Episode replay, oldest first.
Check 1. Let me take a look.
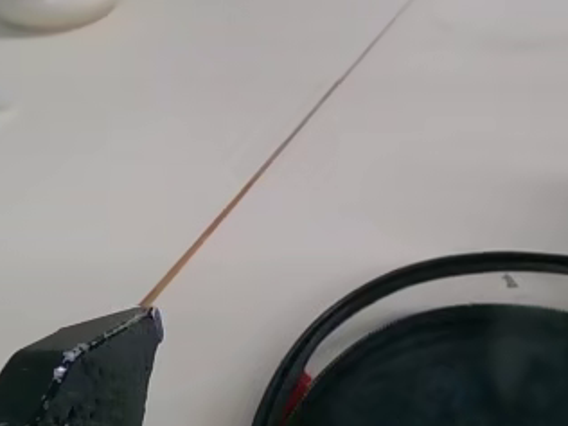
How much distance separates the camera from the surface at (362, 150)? 14.7 inches.
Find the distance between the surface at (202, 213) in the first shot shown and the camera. 13.2 inches.
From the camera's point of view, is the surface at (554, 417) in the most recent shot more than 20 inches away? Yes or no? No.
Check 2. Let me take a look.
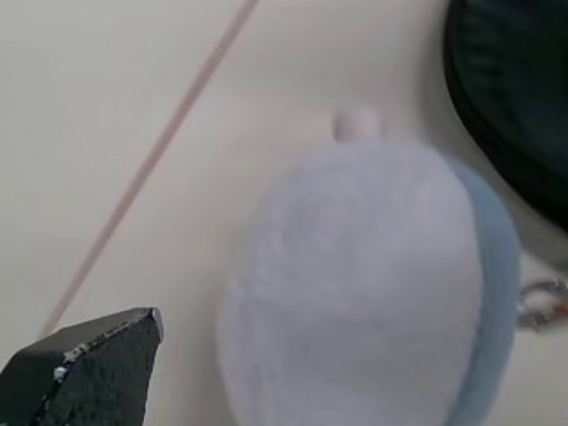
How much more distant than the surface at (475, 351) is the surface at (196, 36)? 4.7 inches.
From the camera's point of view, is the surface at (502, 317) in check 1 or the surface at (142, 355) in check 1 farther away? The surface at (502, 317) in check 1.
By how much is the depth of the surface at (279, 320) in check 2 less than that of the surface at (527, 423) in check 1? 2.9 inches.
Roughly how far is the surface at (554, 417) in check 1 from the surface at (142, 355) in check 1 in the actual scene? 6.6 inches.
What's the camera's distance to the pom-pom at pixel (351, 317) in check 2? 5.4 inches.
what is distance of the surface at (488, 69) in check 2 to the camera 8.1 inches.
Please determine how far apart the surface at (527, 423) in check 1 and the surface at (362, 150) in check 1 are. 7.5 inches.
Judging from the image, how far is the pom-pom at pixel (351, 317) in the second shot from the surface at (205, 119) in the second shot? 4.5 inches.
